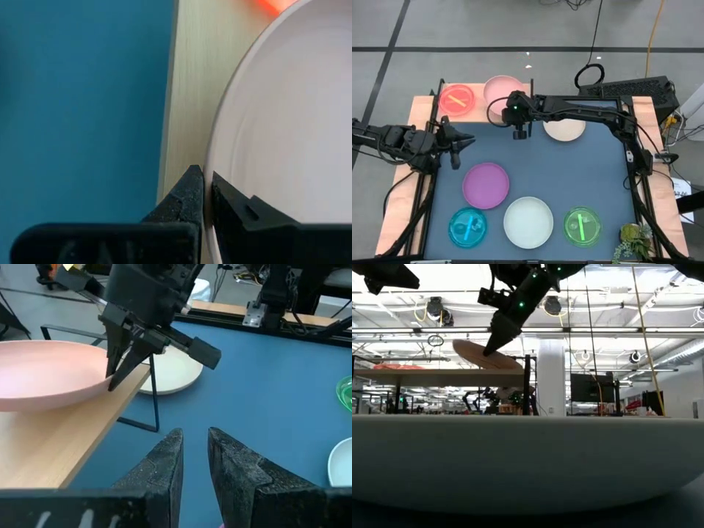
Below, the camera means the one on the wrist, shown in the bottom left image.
Looking at the image, does the pink plate at pixel x=20, y=374 sit to the right of the end effector? (yes/no)
=> no
Given the gripper's current pointing direction, how far ahead of the fingertips is the pink plate at pixel x=20, y=374? Report lengths in inches.
=> 7.4 in
